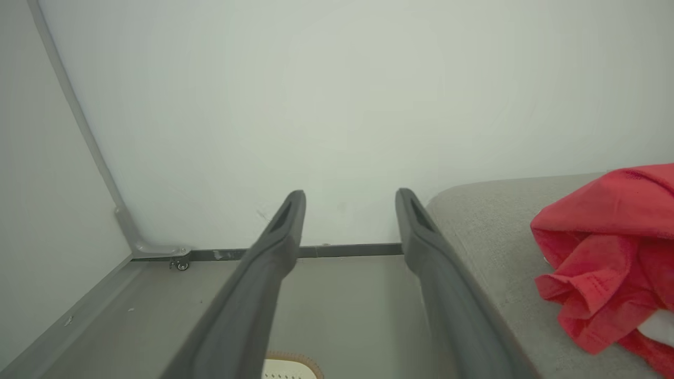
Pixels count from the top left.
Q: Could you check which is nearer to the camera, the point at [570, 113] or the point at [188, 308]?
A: point at [570, 113]
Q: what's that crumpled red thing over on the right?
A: a bunched-up piece of fabric, likely clothing
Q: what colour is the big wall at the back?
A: the back wall is white.
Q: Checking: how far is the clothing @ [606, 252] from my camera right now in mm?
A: 205
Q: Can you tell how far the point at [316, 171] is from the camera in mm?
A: 799
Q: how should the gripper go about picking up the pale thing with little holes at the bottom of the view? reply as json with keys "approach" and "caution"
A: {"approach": "move so the whole thing is in view, then grip it gently by its rim", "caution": "most of it is cut off by the frame, so check its shape before closing the fingers"}
